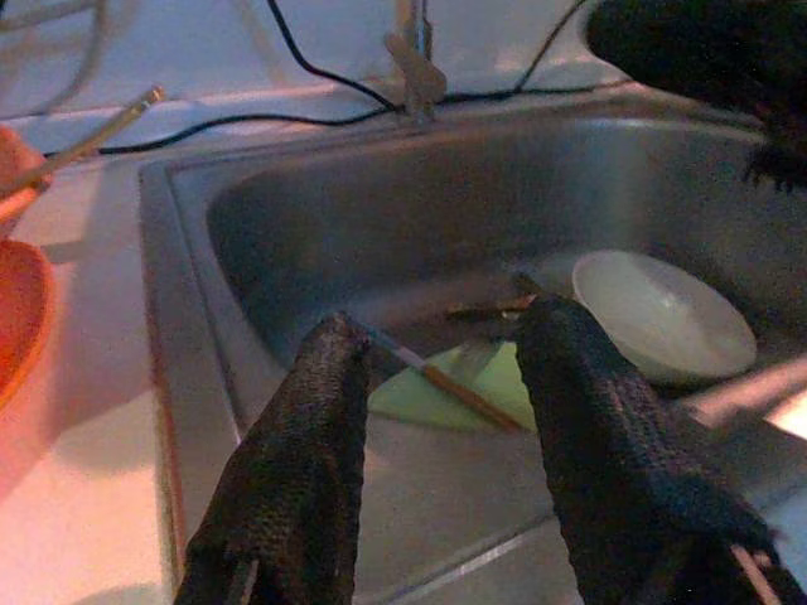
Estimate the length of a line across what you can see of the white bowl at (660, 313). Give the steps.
Actual span: about 16.6 cm
Edge pixels: (599, 252), (724, 377)
Span in the image = sqrt((724 - 599)^2 + (377 - 252)^2) = 177 px
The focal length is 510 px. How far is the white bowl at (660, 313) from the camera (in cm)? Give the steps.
Distance from the camera = focal length * actual span / span in the image = 510 * 16.6 / 177 = 47.8 cm
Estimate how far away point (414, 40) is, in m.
0.47
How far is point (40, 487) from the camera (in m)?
0.15
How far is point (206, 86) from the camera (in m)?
0.46
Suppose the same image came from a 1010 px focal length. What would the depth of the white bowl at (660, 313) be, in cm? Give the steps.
Distance from the camera = focal length * actual span / span in the image = 1010 * 16.6 / 177 = 94.7 cm
